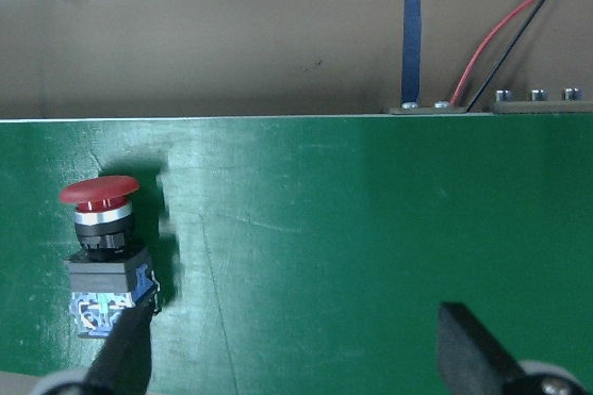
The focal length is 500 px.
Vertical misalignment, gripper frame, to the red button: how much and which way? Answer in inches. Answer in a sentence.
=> The red button is 0.8 in up.
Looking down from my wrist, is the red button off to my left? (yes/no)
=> Yes
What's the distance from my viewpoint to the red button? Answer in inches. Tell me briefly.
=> 10.1 in from the camera.
